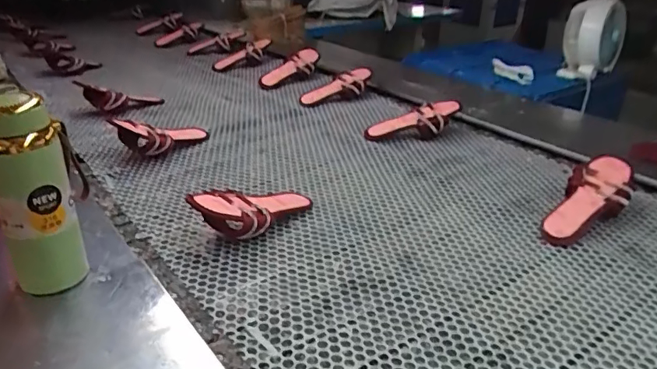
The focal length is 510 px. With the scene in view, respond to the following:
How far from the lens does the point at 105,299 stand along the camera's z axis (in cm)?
63.4

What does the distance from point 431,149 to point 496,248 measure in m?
0.42

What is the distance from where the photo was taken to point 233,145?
1201 millimetres

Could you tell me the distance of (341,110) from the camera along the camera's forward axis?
1.47 m

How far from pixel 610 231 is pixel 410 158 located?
0.43m

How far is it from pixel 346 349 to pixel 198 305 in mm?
204

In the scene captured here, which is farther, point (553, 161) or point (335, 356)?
point (553, 161)

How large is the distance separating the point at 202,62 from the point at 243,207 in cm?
138.3

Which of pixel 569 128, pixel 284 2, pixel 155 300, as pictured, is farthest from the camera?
pixel 284 2

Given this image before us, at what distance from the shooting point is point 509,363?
0.57 metres

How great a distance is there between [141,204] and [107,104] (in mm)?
562

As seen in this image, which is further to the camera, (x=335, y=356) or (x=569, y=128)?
(x=569, y=128)

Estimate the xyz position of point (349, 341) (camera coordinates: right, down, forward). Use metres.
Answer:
(0.024, 0.186, 0.600)

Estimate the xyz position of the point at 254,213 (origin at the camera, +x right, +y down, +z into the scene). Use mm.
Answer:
(-112, 44, 770)

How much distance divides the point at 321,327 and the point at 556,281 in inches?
13.81

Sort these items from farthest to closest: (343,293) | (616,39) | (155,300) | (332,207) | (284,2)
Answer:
(284,2) → (616,39) → (332,207) → (343,293) → (155,300)

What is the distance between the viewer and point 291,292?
68.6 cm

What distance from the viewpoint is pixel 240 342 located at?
0.60 metres

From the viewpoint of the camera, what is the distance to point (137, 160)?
1069mm

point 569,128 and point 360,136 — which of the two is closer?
point 360,136

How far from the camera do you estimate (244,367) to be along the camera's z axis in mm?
561

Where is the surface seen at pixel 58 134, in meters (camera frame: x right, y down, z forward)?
(-0.320, -0.060, 0.600)

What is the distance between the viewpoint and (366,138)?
1213 millimetres
